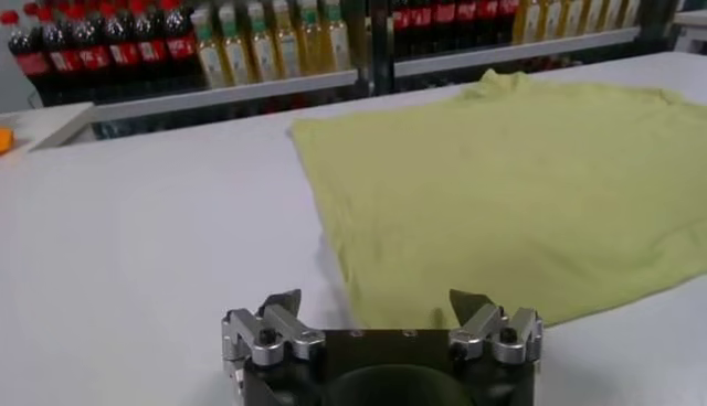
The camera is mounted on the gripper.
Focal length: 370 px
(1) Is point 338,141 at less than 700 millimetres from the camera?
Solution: yes
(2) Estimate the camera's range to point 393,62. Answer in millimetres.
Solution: 1002
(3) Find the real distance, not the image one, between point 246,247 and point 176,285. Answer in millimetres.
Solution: 62
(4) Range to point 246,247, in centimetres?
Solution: 31.5
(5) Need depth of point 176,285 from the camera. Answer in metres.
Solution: 0.283
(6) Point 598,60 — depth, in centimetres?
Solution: 138.1
